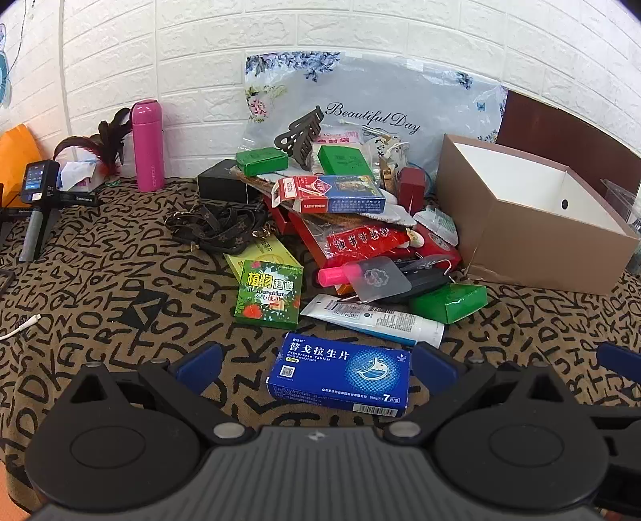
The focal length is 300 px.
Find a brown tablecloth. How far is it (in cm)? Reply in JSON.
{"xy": [119, 289], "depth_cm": 30.1}
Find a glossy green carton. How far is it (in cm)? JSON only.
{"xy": [267, 292], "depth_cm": 27.3}
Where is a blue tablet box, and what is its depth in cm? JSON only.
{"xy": [341, 370], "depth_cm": 22.1}
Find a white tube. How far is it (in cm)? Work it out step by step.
Position in the image: (376, 318)
Endpoints: (369, 334), (376, 307)
Span in pixels = sqrt((376 - 369)^2 + (334 - 307)^2) = 28 px
Actual span ≈ 2.6 cm
Distance = focal length * actual span / span in pixels = 300 * 2.6 / 28 = 27.9 cm
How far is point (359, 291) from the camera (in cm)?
26.1
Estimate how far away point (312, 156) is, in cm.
40.1
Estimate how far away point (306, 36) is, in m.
0.401
